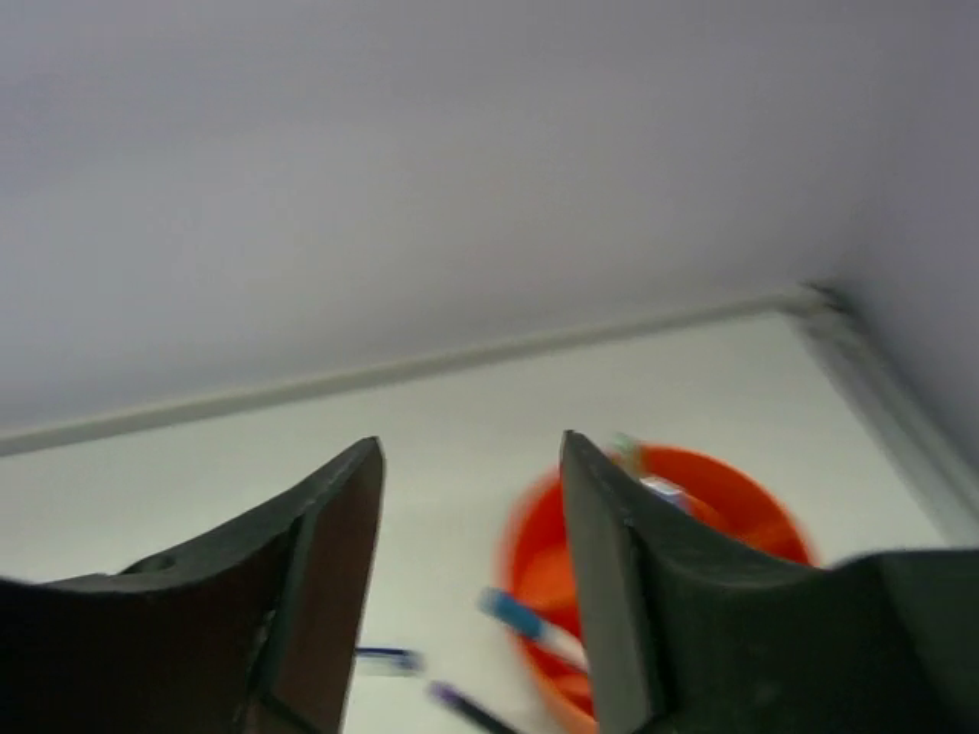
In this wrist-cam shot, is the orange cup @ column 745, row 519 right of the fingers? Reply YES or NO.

YES

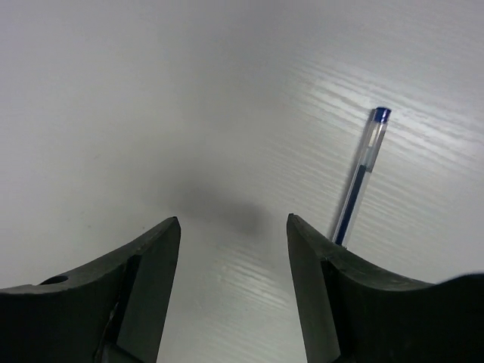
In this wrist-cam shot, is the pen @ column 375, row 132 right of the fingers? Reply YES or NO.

YES

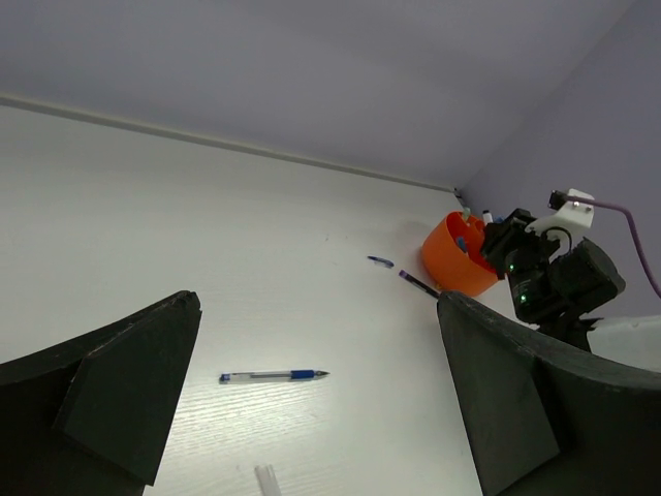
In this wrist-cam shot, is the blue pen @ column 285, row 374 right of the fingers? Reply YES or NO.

NO

